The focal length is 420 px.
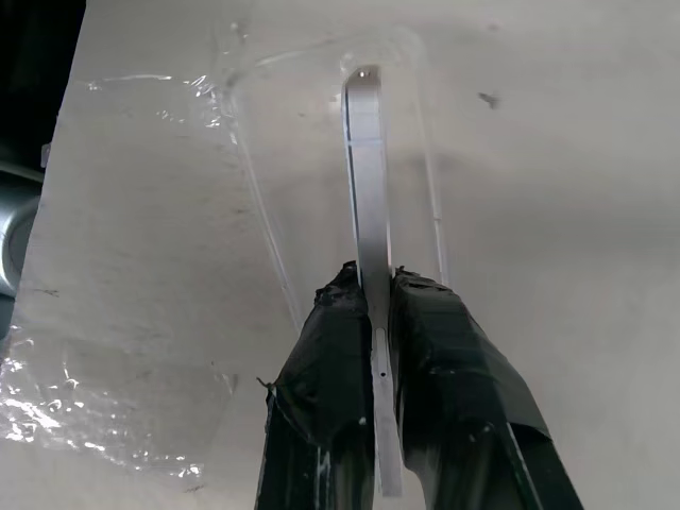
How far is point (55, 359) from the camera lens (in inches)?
6.50

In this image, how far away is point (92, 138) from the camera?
0.171 m

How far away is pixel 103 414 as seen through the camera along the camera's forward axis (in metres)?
0.163

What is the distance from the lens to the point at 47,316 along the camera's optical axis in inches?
6.57

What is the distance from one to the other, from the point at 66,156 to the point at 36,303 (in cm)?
6.1

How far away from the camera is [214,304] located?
0.532ft

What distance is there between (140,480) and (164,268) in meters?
0.083

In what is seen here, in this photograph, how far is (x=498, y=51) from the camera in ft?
0.549

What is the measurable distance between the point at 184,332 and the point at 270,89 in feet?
0.334

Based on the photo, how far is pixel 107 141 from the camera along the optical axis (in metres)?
0.170

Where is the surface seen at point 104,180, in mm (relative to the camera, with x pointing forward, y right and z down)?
(169, -93, -30)

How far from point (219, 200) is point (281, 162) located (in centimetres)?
2.9

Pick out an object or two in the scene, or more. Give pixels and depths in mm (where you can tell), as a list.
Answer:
- clear plastic phone case (303, 159)
- white smartphone (367, 203): 82 mm

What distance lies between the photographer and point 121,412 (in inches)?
6.41

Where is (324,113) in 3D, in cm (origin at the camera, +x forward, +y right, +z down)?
(16.6, -0.4, -5.6)
